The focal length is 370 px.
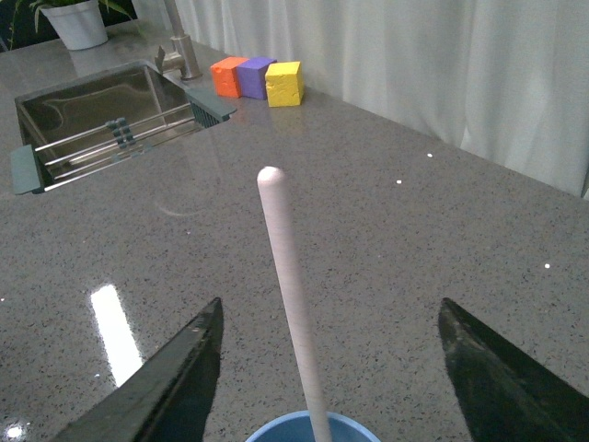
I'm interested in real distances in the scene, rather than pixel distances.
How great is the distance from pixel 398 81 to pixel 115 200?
45.7 centimetres

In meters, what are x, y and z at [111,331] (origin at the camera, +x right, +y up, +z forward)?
(-0.173, -0.100, 0.344)

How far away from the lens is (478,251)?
365 mm

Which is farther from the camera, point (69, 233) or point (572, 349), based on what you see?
point (69, 233)

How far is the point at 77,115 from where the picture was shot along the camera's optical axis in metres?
0.922

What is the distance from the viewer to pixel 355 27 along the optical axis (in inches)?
23.10

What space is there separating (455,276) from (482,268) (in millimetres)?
30

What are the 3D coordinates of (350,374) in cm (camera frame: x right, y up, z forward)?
(4.3, -11.6, 28.5)

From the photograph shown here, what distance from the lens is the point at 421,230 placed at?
0.399 meters

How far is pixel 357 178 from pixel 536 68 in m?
0.233

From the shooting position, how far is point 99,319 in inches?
14.10

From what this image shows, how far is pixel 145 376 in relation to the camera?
0.068 meters

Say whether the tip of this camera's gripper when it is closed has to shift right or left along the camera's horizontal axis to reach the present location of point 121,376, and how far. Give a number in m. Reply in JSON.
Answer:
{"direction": "left", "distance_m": 0.154}

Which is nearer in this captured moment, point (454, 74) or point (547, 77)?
point (547, 77)

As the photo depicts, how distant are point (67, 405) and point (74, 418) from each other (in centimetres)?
1.5

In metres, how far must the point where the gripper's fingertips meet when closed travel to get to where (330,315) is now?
0.237

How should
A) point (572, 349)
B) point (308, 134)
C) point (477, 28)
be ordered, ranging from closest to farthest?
1. point (572, 349)
2. point (477, 28)
3. point (308, 134)

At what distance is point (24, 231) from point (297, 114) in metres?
0.462

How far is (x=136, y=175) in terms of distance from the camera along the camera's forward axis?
57.1 cm

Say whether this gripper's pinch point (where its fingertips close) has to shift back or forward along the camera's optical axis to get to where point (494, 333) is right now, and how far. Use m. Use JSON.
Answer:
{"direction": "back", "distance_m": 0.017}

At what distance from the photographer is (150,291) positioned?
0.377 meters

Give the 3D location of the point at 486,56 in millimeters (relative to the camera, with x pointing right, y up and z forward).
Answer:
(231, 203, 437)

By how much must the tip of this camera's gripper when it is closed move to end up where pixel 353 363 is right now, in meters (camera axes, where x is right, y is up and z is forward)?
(0.039, -0.087, 0.191)

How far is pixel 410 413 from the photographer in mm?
257

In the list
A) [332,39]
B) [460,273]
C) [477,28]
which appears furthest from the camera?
[332,39]

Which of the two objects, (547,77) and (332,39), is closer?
(547,77)
